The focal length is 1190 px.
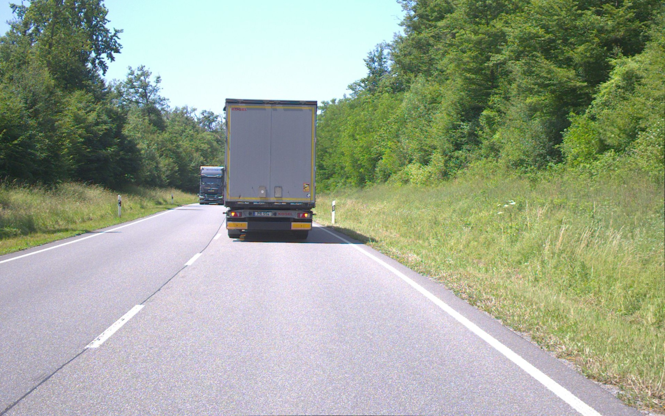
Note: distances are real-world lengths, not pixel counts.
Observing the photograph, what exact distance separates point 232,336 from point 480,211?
29.1m

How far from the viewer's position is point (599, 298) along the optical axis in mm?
16561

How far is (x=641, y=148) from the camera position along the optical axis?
3407 centimetres

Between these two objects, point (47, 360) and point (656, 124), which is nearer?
point (47, 360)

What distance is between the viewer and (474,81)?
70145 mm

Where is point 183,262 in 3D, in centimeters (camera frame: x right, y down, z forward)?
(-297, 118, 2397)

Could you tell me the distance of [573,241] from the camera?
22.0 meters

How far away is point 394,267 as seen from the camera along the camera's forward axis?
76.7 feet

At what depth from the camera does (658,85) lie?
34.0 meters

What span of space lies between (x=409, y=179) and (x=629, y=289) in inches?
2518

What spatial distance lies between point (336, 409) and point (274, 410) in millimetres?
437

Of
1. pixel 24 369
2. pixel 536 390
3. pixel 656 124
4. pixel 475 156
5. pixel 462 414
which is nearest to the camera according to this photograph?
pixel 462 414

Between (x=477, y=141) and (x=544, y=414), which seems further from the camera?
(x=477, y=141)

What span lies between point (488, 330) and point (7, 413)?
20.6ft

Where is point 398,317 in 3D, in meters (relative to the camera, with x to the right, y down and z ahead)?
(0.82, 1.35, 14.20)

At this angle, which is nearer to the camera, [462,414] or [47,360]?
[462,414]

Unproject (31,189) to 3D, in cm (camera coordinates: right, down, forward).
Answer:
(-1341, -62, 5322)

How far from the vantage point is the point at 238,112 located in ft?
106

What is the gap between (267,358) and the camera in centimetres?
1079

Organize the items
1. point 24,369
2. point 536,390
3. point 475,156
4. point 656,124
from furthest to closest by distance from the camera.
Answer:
point 475,156, point 656,124, point 24,369, point 536,390

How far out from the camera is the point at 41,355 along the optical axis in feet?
35.4

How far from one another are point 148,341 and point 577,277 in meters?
8.84

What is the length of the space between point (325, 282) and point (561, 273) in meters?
3.93
